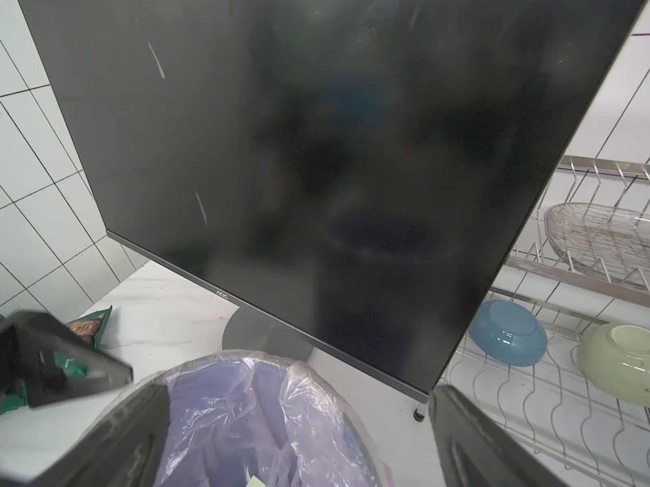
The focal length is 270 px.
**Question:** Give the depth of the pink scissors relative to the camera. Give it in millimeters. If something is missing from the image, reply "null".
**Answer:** null

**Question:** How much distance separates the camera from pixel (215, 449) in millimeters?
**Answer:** 263 millimeters.

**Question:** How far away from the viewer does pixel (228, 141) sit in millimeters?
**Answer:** 268 millimeters.

